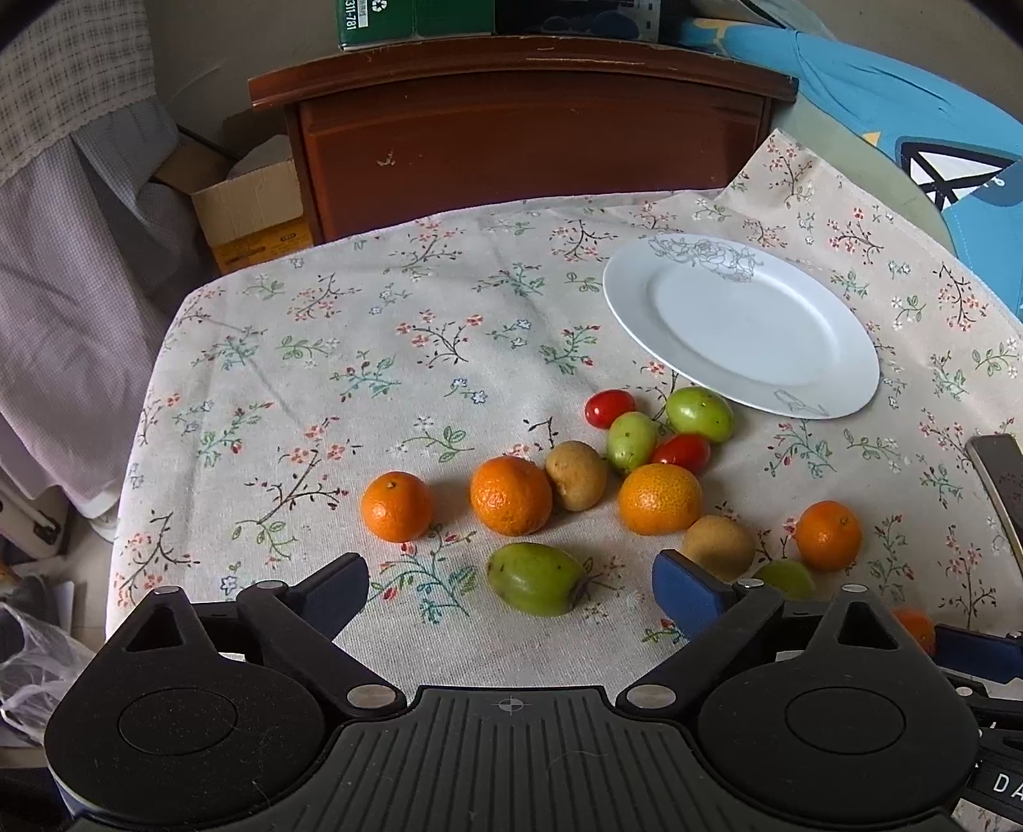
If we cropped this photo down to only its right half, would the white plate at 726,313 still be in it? Yes.
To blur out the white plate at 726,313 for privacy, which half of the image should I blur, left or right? Right.
